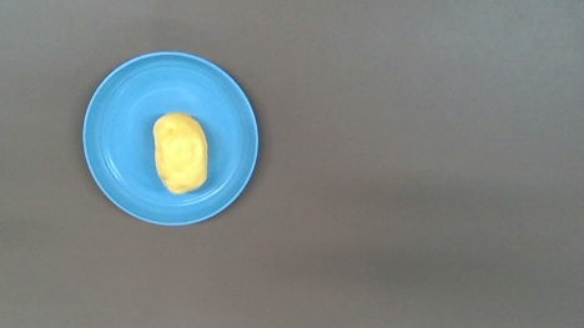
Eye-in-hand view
**Question:** For the sentence 'the blue plate at pixel (114, 104) is ___ than the potato', which word would give a correct statement, smaller or bigger?
**Answer:** bigger

**Question:** Would placing the blue plate at pixel (114, 104) require less free space than placing the potato?
**Answer:** no

